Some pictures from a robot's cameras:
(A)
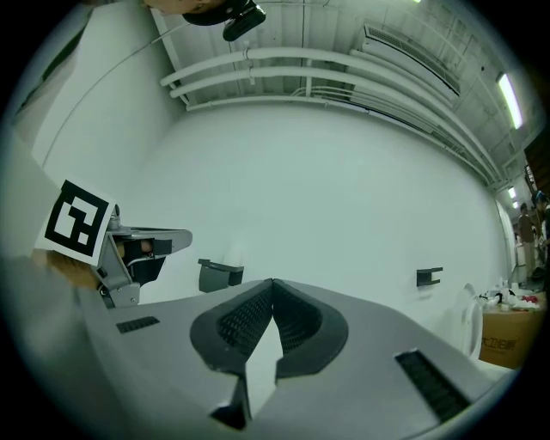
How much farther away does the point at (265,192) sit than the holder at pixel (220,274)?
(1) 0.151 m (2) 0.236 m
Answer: (2)
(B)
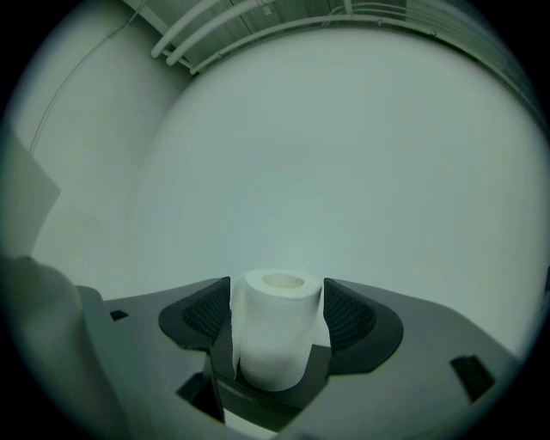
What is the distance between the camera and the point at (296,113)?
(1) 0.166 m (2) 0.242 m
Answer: (2)
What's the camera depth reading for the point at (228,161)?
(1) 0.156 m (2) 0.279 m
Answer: (2)
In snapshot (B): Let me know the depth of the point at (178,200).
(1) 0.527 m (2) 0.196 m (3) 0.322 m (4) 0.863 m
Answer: (3)
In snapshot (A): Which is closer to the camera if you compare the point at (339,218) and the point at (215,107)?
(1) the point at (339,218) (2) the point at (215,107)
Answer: (1)
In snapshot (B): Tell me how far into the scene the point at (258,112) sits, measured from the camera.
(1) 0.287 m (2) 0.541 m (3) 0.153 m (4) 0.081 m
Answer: (1)
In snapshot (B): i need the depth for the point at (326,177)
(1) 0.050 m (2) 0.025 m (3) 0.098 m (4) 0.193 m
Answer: (4)
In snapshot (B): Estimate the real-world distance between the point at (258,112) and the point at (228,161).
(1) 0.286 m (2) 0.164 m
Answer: (2)
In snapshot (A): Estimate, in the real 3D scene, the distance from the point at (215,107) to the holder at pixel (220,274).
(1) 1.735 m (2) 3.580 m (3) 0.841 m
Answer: (1)
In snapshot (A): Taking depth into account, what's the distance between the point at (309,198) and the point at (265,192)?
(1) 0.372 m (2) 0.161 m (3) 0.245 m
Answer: (3)
